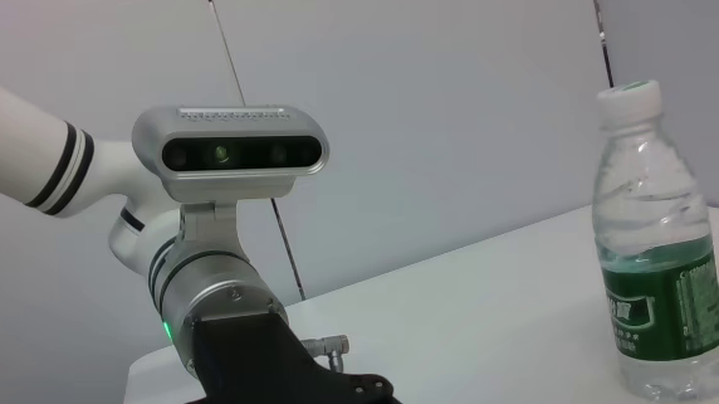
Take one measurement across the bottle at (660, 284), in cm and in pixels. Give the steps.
Actual size: about 17.8 cm
Opposite edges: (630, 84), (678, 401)
Size in pixels = sqrt((678 - 630)^2 + (401 - 84)^2) = 321 px
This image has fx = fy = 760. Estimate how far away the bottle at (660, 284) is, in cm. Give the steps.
Depth = focal length * actual size / size in pixels = 760 * 17.8 / 321 = 42.1 cm
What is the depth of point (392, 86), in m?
0.82
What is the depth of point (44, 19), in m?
0.74
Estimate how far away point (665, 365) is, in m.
0.42
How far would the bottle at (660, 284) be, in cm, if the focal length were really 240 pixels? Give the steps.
Depth = focal length * actual size / size in pixels = 240 * 17.8 / 321 = 13.3 cm
